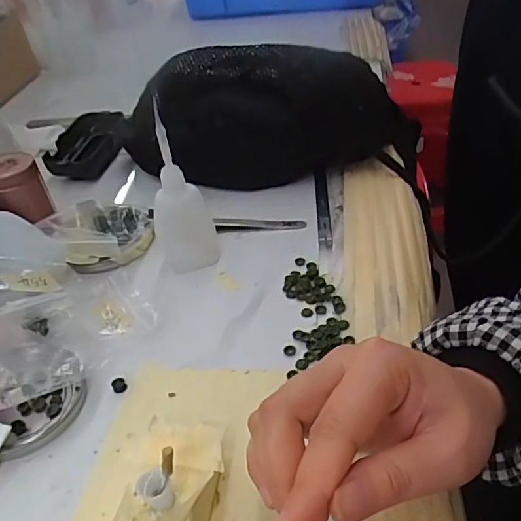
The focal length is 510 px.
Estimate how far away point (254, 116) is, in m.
0.432
